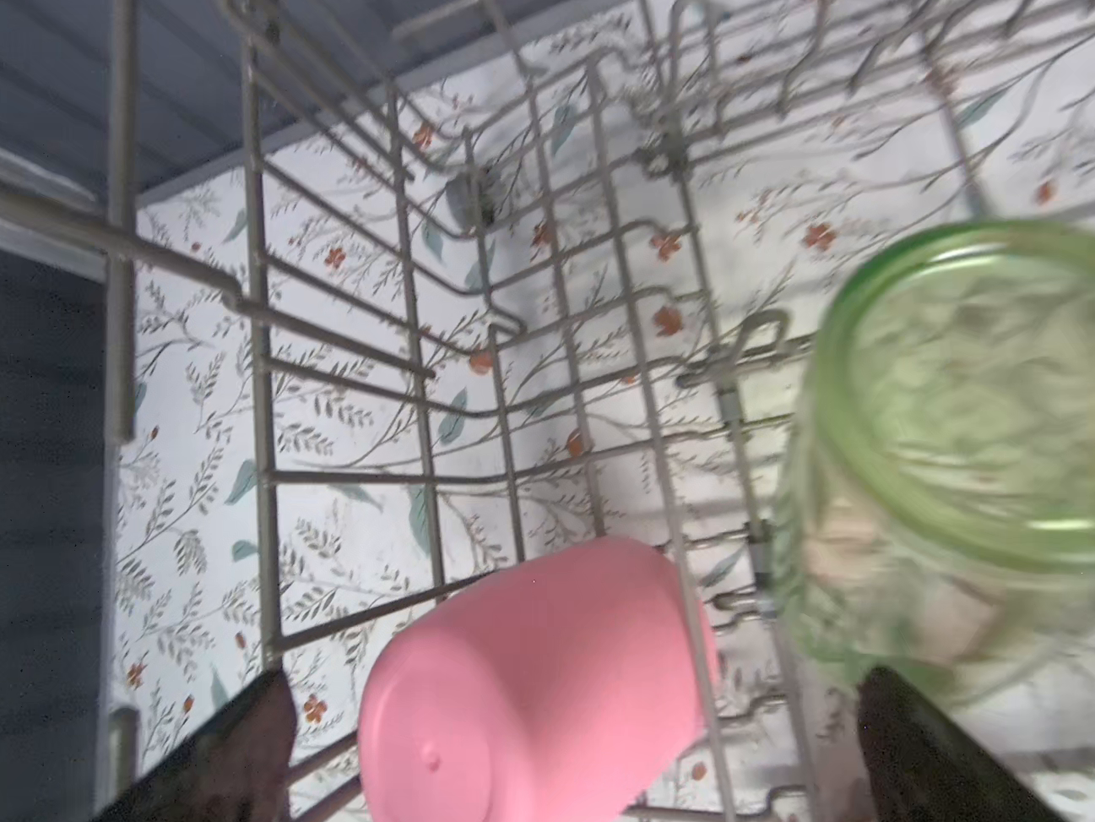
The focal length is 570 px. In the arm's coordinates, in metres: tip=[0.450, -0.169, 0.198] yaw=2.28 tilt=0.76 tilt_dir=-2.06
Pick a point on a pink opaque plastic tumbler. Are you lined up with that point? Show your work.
Pink opaque plastic tumbler: at (532, 695)
Spot straight below the gripper: (663, 619)
Offset right in the image ≈ -0.023 m
Offset up in the image ≈ -0.010 m
Image right, in the arm's axes = (cos(yaw), sin(yaw)) = (cos(2.28), sin(2.28)) = (-0.651, 0.759)
Image up, in the arm's axes = (-sin(yaw), cos(yaw)) = (-0.759, -0.651)
Move = offset right × image right + offset up × image up = -0.023 × (-0.651, 0.759) + (-0.010) × (-0.759, -0.651) = (0.023, -0.011) m
New position = tip + move = (0.450, -0.169) + (0.023, -0.011) = (0.473, -0.180) m
Distance to move = √(0.023² + (-0.011)²) = 0.025 m
Lined up (within 0.02 m)? 0.025 ≥ 0.02, so no
